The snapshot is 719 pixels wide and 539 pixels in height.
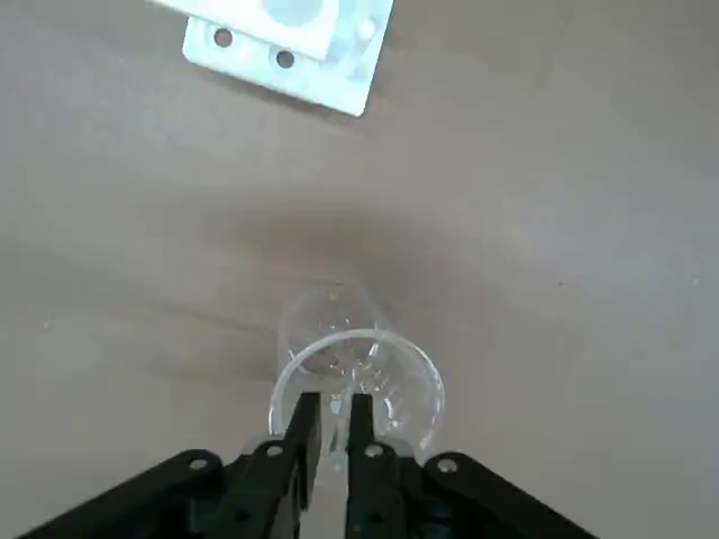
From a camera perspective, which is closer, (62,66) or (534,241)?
(62,66)

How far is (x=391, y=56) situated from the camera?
0.827 feet

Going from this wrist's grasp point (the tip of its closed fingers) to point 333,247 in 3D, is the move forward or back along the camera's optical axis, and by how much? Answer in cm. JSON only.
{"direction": "forward", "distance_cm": 11.4}

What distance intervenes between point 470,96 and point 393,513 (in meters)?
0.25

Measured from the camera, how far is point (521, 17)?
0.26m

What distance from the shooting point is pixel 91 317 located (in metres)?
0.25

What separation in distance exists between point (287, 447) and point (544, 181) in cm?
24.8

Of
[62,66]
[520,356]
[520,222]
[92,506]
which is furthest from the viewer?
[520,356]

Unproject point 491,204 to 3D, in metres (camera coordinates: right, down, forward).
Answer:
(0.085, -0.046, 0.284)

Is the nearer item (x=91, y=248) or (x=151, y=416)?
(x=91, y=248)

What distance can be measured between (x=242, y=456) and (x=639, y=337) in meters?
0.33

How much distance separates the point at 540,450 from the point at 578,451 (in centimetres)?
3.4

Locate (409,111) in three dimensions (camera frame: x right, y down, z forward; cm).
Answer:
(2.9, -9.9, 26.1)

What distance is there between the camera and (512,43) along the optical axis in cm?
26.3

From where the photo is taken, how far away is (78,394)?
26.0 cm

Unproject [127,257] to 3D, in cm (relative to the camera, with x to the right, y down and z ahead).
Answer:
(-13.4, -1.0, 24.8)

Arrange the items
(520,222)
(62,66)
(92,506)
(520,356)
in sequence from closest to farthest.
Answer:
(92,506) < (62,66) < (520,222) < (520,356)

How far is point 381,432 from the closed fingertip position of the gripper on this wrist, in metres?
0.13

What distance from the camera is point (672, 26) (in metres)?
0.28

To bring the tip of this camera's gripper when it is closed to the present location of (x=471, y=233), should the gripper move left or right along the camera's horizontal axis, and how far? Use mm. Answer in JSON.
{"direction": "right", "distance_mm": 80}

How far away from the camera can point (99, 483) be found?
274mm

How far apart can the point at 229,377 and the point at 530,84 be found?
0.868 ft

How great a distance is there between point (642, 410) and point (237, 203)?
346 mm

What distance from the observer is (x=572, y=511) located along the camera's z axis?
356mm

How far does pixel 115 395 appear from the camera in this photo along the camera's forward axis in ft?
0.87

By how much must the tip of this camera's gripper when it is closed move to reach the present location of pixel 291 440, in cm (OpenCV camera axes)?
(-1.1, -0.6, -3.9)

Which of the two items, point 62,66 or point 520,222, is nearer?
point 62,66
